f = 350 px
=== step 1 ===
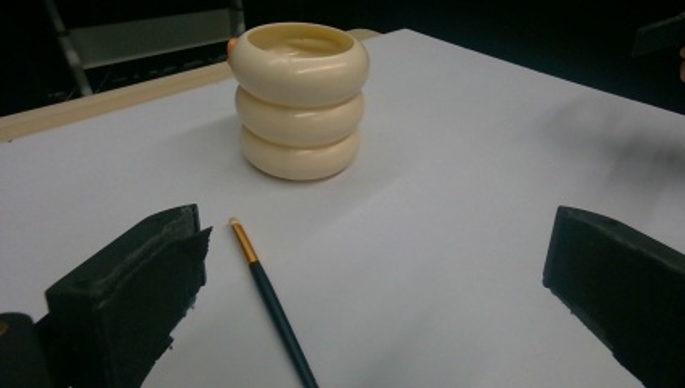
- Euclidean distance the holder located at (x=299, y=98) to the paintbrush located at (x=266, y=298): 13 cm
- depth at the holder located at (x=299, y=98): 24 cm
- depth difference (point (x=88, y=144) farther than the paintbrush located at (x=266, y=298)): 10 cm
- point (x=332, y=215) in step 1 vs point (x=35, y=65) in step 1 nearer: point (x=332, y=215) in step 1
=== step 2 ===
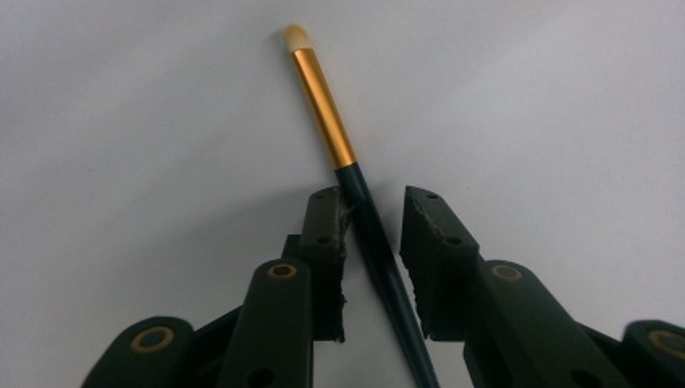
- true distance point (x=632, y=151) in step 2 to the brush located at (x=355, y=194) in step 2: 10 cm
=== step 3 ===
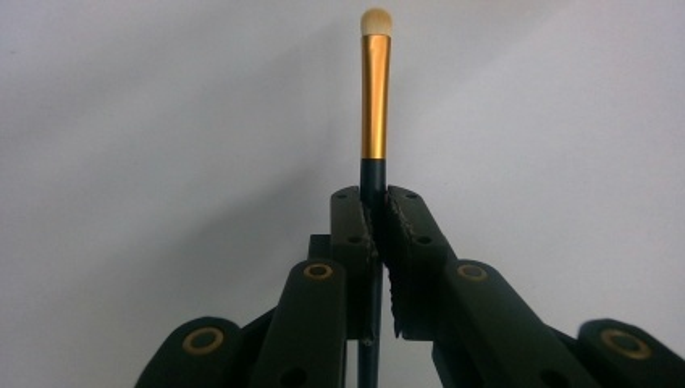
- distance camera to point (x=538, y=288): 15 cm
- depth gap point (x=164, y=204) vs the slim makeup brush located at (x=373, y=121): 4 cm
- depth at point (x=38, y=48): 12 cm
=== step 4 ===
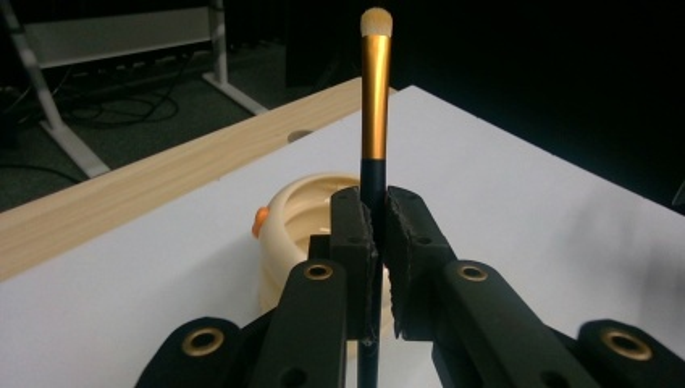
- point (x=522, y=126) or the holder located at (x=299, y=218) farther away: point (x=522, y=126)
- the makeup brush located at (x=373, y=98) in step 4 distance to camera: 9 cm
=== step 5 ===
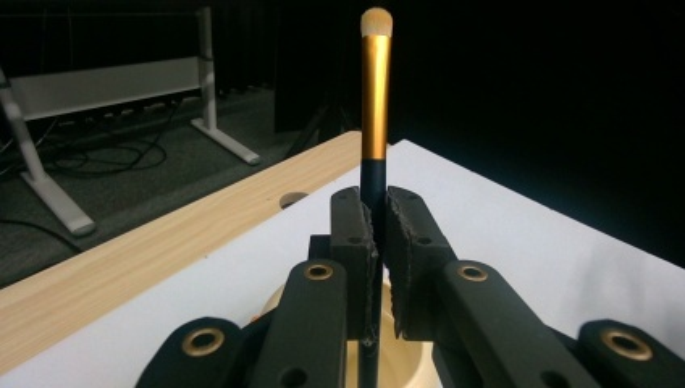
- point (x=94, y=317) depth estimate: 29 cm
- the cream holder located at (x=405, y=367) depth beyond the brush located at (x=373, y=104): 9 cm
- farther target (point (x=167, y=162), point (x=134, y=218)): point (x=167, y=162)
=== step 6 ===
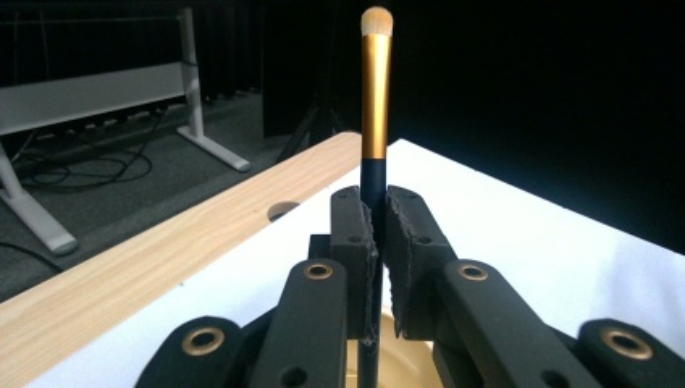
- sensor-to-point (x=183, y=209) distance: 141 cm
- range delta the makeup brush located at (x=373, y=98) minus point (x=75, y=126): -166 cm
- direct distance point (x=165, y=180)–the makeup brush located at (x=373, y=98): 166 cm
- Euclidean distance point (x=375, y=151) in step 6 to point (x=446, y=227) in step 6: 33 cm
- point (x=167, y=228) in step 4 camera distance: 31 cm
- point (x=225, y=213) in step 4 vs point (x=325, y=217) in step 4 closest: point (x=325, y=217) in step 4
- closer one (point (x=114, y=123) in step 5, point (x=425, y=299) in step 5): point (x=425, y=299) in step 5
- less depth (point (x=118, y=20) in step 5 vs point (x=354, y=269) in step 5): point (x=354, y=269) in step 5
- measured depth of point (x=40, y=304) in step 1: 19 cm
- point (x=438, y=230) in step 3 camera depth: 8 cm
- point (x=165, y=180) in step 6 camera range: 155 cm
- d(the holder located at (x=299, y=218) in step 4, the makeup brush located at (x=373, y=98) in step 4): 18 cm
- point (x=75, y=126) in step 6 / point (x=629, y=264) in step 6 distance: 220 cm
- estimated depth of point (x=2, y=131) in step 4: 136 cm
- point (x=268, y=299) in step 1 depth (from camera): 20 cm
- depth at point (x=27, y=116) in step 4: 143 cm
